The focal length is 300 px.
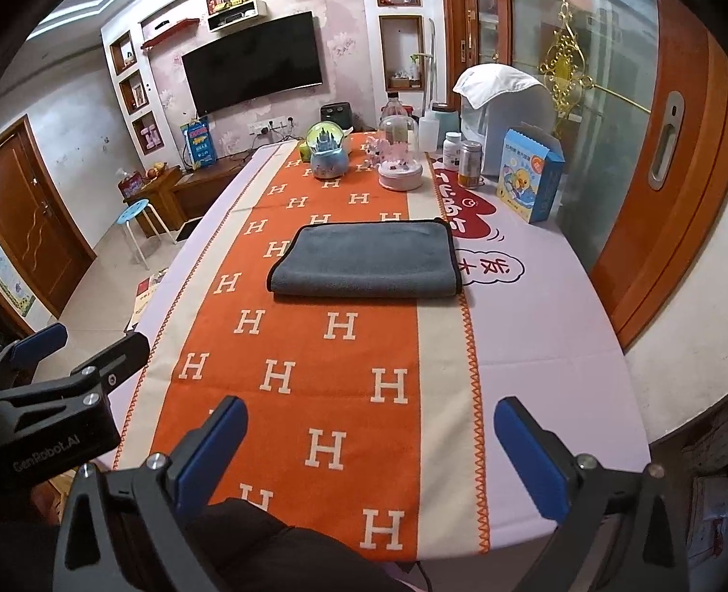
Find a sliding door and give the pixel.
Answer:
(666, 164)

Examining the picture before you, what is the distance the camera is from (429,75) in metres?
1.615

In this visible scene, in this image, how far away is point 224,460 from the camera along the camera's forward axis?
8.5 centimetres

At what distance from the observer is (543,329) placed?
1.230 feet

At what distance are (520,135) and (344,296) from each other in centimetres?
47.6

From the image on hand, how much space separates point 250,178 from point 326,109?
1.381 meters

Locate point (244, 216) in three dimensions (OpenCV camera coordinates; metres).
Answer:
(-0.294, -0.198, 0.668)

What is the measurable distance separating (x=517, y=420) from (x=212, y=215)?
82.1 cm

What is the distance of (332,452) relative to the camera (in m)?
0.299

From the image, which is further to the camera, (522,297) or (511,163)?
(511,163)

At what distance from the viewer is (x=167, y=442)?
0.309m

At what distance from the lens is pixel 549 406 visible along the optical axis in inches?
11.75

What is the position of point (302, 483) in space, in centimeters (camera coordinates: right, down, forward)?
(-7.1, 20.8, 27.6)

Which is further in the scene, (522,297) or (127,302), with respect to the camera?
(127,302)

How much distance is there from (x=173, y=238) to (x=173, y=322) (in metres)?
2.158

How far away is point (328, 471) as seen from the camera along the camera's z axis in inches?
11.16

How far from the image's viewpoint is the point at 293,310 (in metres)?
0.446

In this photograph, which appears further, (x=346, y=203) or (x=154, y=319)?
(x=346, y=203)
